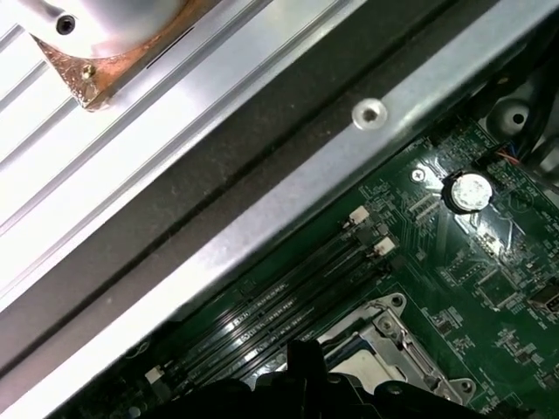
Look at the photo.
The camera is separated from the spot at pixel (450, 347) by 0.184 meters.
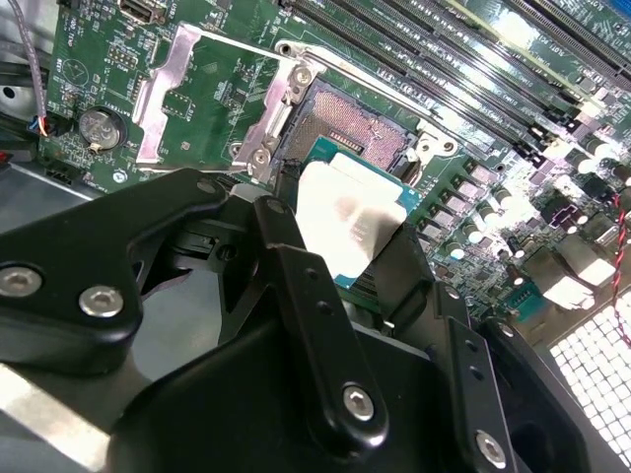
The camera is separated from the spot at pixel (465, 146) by 0.200 meters.
